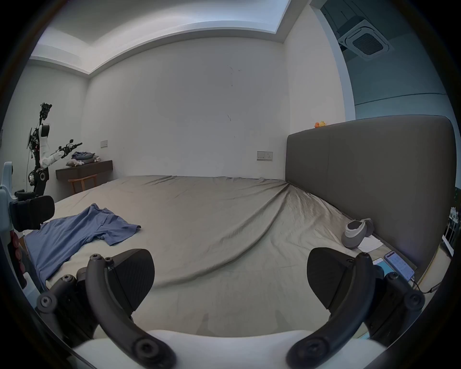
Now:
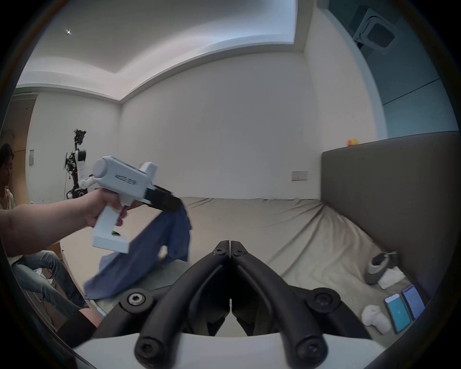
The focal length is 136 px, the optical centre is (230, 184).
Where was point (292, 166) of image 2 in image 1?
[258, 146]
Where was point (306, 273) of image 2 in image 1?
[282, 238]
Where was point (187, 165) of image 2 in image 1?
[150, 141]
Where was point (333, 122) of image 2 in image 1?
[302, 107]
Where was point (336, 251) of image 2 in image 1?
[308, 219]
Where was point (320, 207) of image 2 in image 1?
[285, 185]
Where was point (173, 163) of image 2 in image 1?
[136, 140]
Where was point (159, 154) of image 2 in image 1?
[122, 131]
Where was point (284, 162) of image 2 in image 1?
[250, 142]
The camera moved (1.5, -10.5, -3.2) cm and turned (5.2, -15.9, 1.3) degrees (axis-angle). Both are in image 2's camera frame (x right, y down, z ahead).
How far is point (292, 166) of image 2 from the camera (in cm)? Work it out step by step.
Match in image 1: (258, 146)
Lens distortion: too large to triangulate
Depth by eye ~ 133.0 cm
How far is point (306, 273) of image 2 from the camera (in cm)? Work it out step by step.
Match in image 1: (282, 238)
Lens distortion: too large to triangulate
Depth by eye ~ 37.6 cm
